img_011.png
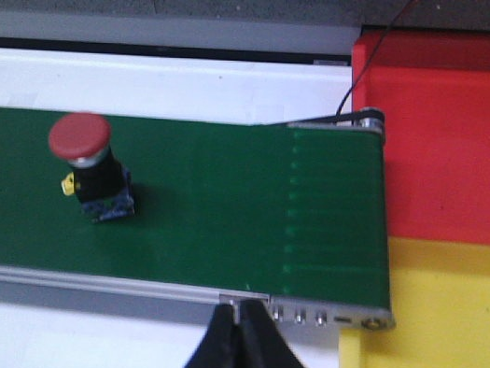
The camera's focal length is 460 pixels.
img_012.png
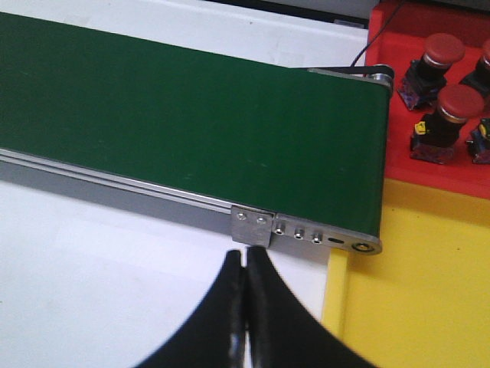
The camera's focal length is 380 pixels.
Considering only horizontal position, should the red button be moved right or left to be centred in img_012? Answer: left
